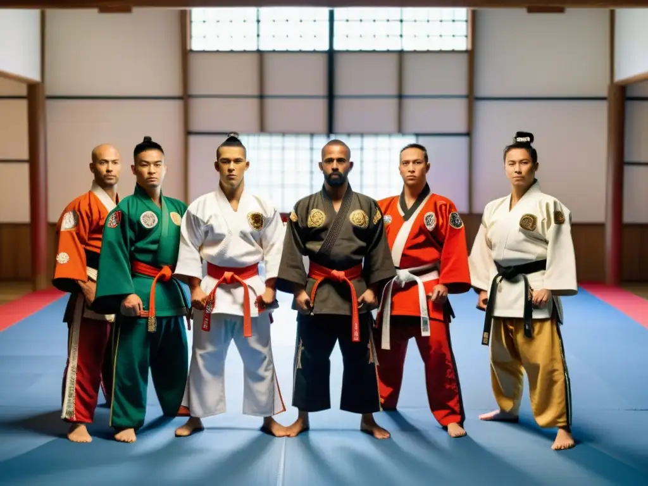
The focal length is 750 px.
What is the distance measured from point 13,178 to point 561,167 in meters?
6.80

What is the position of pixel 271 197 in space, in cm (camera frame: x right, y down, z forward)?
(-67, -58, 951)

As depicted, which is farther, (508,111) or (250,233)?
(508,111)

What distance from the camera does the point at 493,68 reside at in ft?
30.7

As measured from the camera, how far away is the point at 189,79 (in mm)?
9375

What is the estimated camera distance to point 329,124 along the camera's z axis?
9.41 meters

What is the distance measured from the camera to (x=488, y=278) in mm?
3787

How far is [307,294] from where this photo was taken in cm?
354

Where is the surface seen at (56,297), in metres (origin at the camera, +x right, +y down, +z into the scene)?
(-2.90, 0.59, 8.15)

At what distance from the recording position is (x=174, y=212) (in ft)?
12.1

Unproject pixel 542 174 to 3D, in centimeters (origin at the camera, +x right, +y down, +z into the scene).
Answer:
(271, -85, 938)

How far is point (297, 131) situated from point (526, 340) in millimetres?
6223

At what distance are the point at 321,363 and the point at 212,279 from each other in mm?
654

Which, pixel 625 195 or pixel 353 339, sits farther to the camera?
pixel 625 195

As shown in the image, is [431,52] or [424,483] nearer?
[424,483]

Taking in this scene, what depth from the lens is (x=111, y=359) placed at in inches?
157

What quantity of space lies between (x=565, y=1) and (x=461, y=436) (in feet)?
7.24

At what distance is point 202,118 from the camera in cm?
937

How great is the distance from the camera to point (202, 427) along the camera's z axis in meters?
3.72

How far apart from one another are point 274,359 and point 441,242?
2.04m

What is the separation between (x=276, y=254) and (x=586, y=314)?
4.41m
